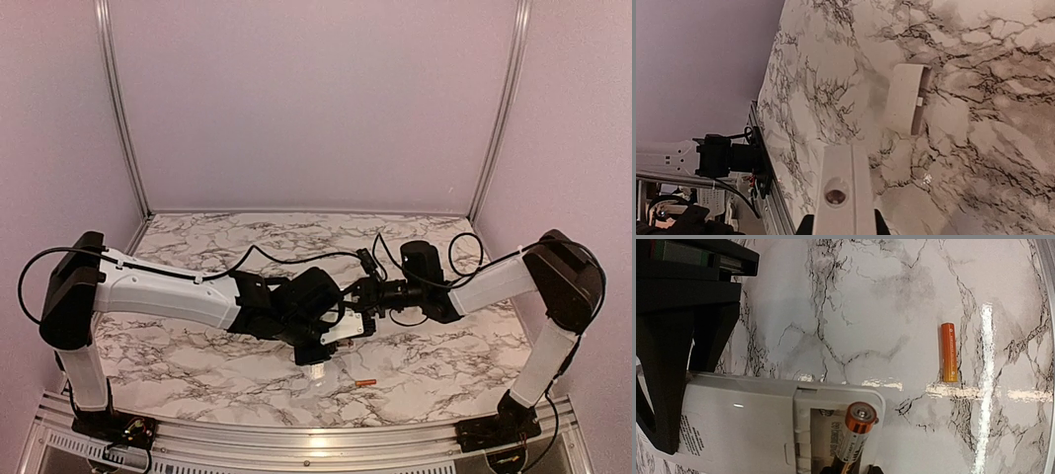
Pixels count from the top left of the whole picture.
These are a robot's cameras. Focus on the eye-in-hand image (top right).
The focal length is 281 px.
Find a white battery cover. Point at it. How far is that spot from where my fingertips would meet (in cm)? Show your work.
Where the fingertips would meet: at (839, 222), depth ≈ 9.4 cm
White battery cover: at (907, 98), depth ≈ 20.8 cm
Forward = object depth - fingertip depth = 20.8 - 9.4 = 11.4 cm
Right of the fingertips ≈ 5.4 cm
Down from the fingertips ≈ -3.9 cm
Straight-line distance = sqrt(forward^2 + right^2 + down^2) = sqrt(11.4^2 + 5.4^2 + (-3.9)^2) = 13.2 cm
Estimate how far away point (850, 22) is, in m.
0.33
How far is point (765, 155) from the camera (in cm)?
55.6
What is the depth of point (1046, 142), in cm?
11.5
